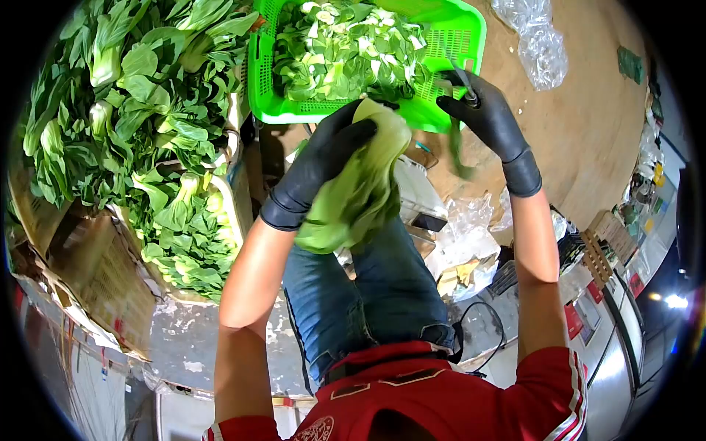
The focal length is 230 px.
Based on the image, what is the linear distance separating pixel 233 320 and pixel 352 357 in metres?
0.204

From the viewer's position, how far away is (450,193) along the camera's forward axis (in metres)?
1.312

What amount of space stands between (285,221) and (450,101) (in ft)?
0.729

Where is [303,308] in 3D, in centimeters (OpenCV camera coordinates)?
(-10.9, 20.3, 48.7)

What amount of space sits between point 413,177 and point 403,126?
813 mm

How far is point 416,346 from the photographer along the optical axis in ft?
1.076

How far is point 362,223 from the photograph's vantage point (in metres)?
0.240

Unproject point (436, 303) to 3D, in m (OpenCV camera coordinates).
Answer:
(0.182, 0.175, 0.429)

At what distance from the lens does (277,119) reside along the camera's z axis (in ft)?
1.741

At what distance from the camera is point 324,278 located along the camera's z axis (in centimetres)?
50.7

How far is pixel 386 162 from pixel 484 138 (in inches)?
5.16

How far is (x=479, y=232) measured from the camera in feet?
4.786

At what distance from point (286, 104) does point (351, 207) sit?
59.4 cm

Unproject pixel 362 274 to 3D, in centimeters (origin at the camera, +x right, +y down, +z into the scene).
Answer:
(2.8, 12.5, 51.5)

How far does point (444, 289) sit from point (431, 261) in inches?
10.33

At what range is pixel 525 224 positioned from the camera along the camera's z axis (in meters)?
0.230

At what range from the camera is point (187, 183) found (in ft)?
1.368

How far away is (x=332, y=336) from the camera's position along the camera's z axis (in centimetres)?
38.7
